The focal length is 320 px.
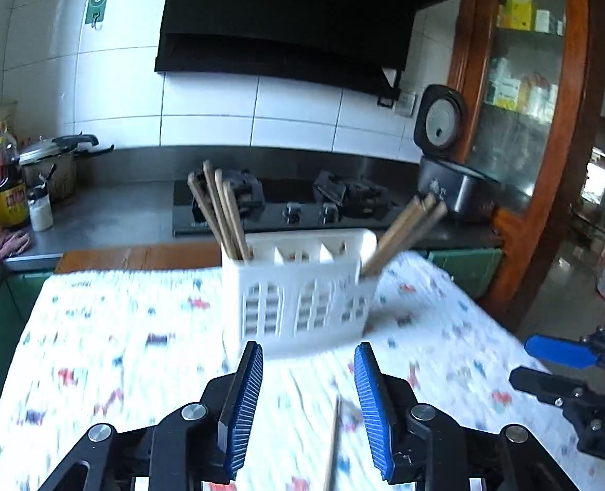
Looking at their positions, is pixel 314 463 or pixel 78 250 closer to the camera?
pixel 314 463

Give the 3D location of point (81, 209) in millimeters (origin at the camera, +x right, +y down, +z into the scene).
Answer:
(-630, -117, 758)

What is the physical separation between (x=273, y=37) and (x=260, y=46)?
58 millimetres

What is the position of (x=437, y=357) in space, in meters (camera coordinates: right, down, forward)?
(0.198, 0.161, 0.420)

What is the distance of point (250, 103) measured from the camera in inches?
41.61

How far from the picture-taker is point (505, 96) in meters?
1.045

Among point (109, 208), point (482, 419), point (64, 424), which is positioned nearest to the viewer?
point (64, 424)

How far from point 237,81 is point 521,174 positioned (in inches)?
44.57

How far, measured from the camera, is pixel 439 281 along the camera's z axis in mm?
629

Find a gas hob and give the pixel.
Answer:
(284, 205)

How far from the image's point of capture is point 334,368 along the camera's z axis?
383mm

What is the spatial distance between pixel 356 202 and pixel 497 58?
964 mm

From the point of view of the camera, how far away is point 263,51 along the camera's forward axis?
0.932m

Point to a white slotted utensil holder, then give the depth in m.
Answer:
(299, 292), 0.349 m

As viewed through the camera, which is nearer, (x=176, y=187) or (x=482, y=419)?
(x=482, y=419)

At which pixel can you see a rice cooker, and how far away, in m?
[451,178], 1.034 m

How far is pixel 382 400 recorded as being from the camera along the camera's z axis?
8.1 cm

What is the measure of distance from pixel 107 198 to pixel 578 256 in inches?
211.94

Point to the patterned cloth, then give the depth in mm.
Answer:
(123,350), 353 mm

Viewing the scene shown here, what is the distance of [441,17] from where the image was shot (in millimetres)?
1085

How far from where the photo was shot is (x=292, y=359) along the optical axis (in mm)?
391

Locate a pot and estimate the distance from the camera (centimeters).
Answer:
(55, 157), 70.9 centimeters
